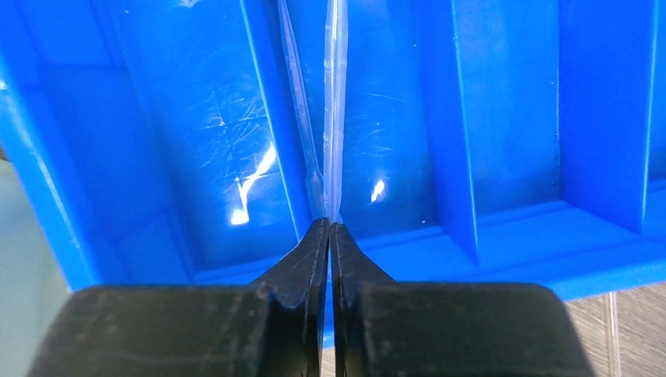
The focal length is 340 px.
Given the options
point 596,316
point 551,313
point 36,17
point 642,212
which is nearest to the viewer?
point 551,313

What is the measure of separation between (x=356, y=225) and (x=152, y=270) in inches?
4.67

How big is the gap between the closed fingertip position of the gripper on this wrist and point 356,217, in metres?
0.071

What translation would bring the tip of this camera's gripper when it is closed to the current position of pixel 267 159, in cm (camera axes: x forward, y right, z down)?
(5.6, -3.8, -3.5)

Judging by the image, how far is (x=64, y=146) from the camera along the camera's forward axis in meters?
0.133

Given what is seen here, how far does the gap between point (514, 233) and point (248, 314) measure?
0.196 meters

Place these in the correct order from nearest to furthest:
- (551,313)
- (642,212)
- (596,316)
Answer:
(551,313), (642,212), (596,316)

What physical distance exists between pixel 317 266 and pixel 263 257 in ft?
0.454

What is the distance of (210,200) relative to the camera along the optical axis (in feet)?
0.695

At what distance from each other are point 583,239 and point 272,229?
17.4cm

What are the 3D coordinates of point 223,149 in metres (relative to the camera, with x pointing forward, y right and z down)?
(0.204, -0.067, -0.024)

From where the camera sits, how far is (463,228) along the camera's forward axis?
17.5cm

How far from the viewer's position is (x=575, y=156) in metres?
0.198

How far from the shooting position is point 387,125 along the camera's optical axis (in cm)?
20.3

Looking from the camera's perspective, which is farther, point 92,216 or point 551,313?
point 92,216

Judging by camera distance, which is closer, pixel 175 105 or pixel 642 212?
pixel 642 212

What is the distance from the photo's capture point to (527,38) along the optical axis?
194mm

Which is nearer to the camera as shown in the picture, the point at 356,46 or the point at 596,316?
the point at 356,46

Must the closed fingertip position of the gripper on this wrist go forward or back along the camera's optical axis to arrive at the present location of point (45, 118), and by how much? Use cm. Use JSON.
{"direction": "back", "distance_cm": 2.3}

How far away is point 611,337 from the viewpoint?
26.0 centimetres

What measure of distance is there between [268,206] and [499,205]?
148 millimetres

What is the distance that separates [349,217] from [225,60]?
0.389 feet

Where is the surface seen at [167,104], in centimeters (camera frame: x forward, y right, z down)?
(19.6, -9.7, -4.9)

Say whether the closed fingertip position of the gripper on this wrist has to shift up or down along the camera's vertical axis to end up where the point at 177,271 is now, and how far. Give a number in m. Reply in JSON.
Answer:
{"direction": "down", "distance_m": 0.031}

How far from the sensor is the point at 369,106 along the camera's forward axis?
20.0 cm

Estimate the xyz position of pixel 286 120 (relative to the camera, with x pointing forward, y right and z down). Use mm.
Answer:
(181, -26, -37)

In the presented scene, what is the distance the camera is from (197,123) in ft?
0.655
